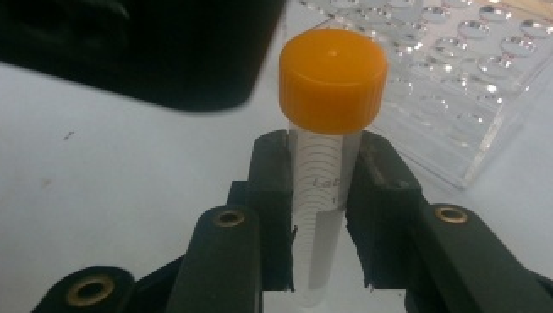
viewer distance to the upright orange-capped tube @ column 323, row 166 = 0.08 m
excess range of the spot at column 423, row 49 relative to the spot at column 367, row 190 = 0.11 m
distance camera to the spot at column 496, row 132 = 0.18 m
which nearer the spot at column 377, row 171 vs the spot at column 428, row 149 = the spot at column 377, row 171
